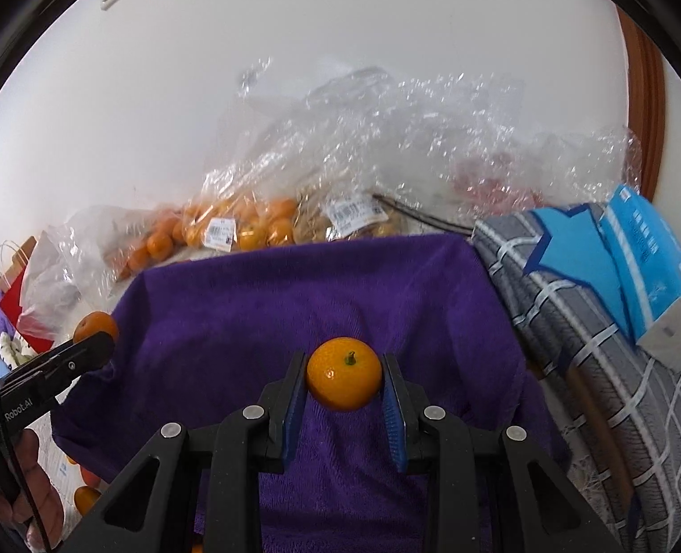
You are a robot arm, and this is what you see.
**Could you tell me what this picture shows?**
A black gripper is holding a small orange citrus fruit in front of a purple cloth, with clear plastic bags of produce behind it and a grey patterned fabric on the right.

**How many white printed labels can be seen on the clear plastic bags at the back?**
There are two white printed labels on the bags.

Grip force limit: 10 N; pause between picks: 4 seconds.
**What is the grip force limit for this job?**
The grip force limit is 10 N.

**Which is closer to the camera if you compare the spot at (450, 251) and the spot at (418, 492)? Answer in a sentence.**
For the spot at (450, 251) versus the spot at (418, 492), closer to the camera is the spot at (418, 492).

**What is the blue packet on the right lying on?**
The blue packet is lying on the grey fabric with pale crossing lines.

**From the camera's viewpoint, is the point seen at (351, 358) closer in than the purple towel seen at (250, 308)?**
yes

